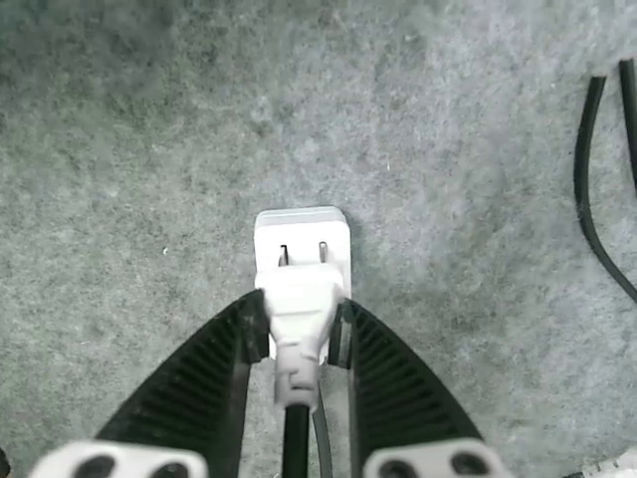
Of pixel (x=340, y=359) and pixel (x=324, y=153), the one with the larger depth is pixel (x=324, y=153).
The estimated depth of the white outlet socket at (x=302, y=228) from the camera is 13.5 centimeters.
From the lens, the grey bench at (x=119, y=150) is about 14.3 centimeters away.
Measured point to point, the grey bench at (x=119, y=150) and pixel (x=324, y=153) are 6.5 centimeters apart.
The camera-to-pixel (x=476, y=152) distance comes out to 14.8 centimeters.
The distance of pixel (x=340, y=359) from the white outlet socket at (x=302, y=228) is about 4.1 centimeters.
